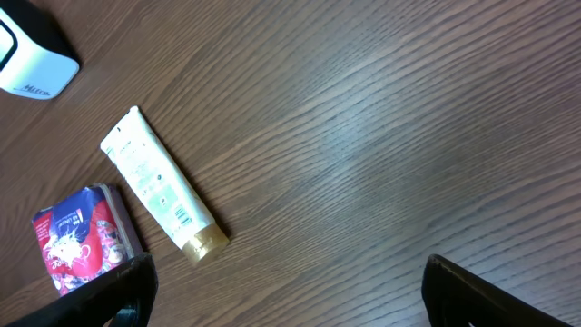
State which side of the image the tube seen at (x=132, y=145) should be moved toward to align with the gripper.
right
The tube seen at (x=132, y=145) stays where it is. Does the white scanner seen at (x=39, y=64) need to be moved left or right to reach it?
right
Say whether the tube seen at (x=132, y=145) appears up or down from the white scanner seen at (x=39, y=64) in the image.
down
